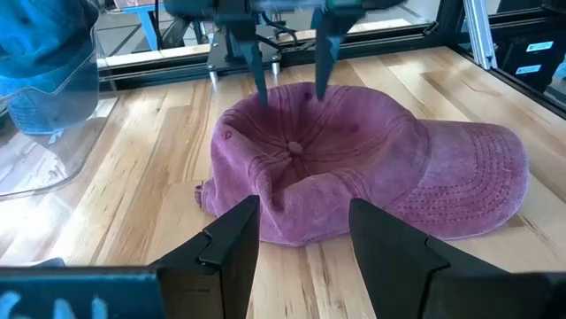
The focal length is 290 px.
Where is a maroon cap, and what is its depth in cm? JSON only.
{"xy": [355, 177], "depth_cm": 20.9}
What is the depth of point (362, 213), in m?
0.093
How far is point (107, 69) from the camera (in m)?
0.464
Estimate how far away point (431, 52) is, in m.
0.497
